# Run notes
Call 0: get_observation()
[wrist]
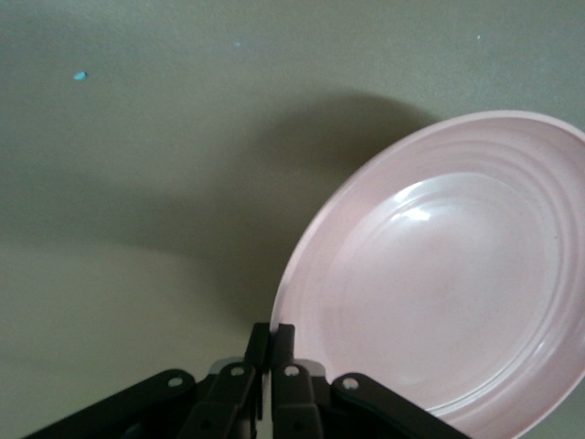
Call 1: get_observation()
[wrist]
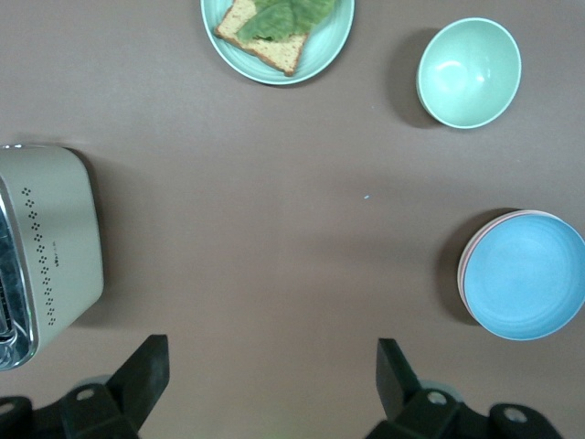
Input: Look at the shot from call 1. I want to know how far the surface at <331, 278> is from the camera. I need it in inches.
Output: Roughly 22.6 inches
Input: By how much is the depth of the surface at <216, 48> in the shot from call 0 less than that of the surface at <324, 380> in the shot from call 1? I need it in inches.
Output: 16.2 inches
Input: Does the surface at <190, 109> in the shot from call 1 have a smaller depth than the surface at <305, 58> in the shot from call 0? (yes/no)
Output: No
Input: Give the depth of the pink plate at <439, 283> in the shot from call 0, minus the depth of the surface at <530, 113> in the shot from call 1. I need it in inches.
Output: -13.2 inches
